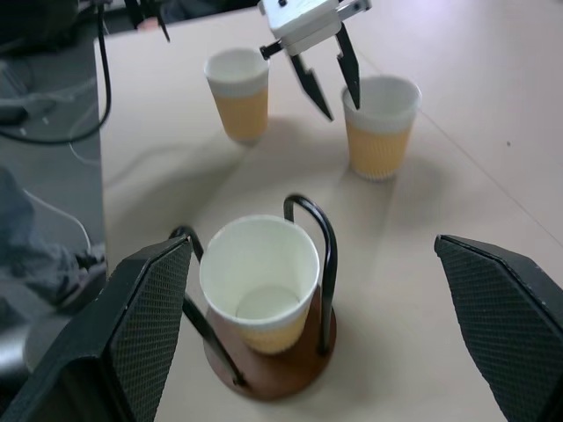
Prompt: Farther one, the spot at (269, 228) or the spot at (321, 219)?
Response: The spot at (269, 228) sits farther back.

Prompt: Please tell me the depth of the spot at (469, 178) as seen from the camera. (in m)
Response: The camera is 0.372 meters from the spot at (469, 178).

Prompt: The spot at (259, 307) is how far from the camera in m?
Response: Its depth is about 0.277 meters.

Prompt: How far does the camera sit from the spot at (213, 153) in m?
Response: Maybe 0.420 meters.

Prompt: What's farther from the viewpoint: the spot at (467, 316) or the spot at (120, 233)?
Response: The spot at (120, 233) lies farther out.

Prompt: Between the spot at (120, 233) and the spot at (269, 228), how far is it in m?
Response: I get 0.200 meters.

